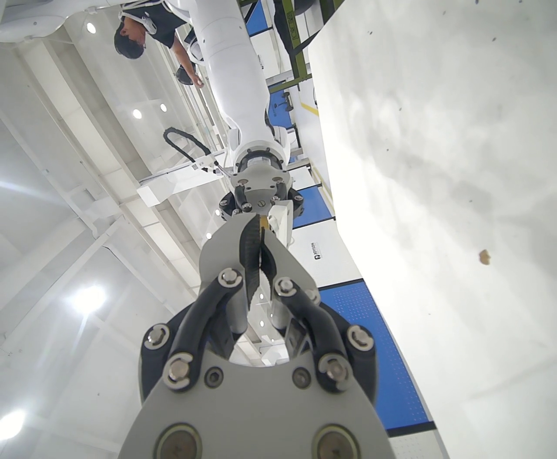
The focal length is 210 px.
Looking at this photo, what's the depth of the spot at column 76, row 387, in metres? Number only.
2.227

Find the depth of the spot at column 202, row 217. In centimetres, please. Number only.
515.9

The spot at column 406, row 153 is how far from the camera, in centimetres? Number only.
23.2

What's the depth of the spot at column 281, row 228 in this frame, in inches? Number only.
6.6

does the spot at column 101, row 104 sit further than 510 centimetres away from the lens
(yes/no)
no

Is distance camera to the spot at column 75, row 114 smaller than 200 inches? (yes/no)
yes

